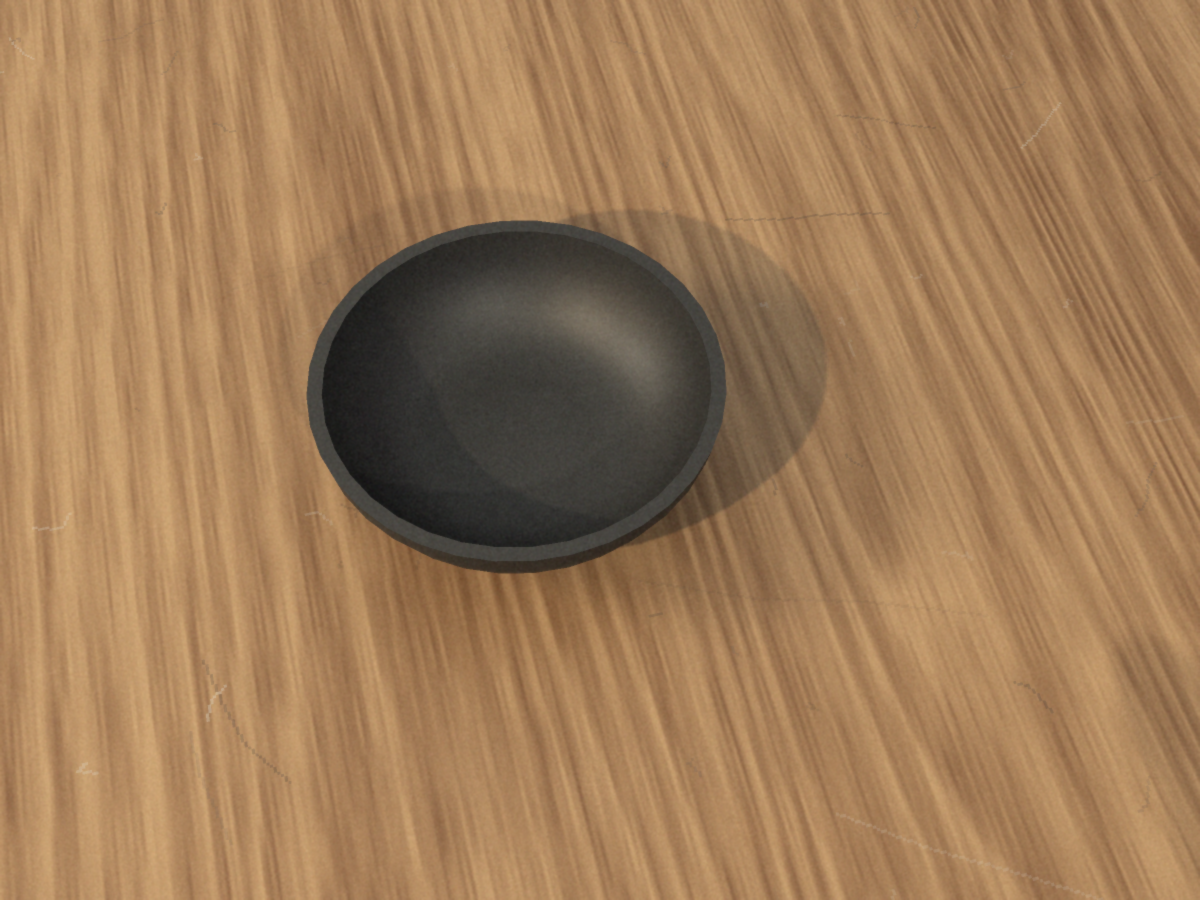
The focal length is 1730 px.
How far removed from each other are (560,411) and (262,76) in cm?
12.6

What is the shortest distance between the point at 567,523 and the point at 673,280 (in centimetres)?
5.5

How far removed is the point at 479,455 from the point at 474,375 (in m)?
0.020

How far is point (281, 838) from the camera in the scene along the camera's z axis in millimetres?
315

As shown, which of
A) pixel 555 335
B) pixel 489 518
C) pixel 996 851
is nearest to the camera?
pixel 996 851

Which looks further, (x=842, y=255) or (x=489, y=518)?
(x=842, y=255)

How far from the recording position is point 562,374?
0.368 m

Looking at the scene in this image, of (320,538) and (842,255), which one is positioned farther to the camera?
(842,255)

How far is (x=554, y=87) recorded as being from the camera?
0.421 metres

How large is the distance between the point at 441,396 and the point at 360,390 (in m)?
0.019

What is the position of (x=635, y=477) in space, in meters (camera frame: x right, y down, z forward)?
(0.007, 0.006, 0.352)

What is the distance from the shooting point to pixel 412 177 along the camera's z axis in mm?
405

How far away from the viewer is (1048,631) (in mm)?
340

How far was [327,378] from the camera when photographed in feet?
1.130

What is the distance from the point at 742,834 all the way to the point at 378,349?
0.124m

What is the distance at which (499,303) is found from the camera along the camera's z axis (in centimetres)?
37.1

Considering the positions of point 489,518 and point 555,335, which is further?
point 555,335

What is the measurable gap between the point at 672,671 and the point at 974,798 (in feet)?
0.200

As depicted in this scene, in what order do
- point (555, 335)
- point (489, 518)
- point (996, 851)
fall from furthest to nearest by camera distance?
point (555, 335) > point (489, 518) > point (996, 851)

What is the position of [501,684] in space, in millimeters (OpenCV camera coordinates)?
(-19, 45, 333)

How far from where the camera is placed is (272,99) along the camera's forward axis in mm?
418

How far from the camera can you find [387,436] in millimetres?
356

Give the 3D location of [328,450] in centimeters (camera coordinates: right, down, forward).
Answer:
(-5.2, 0.0, 33.2)
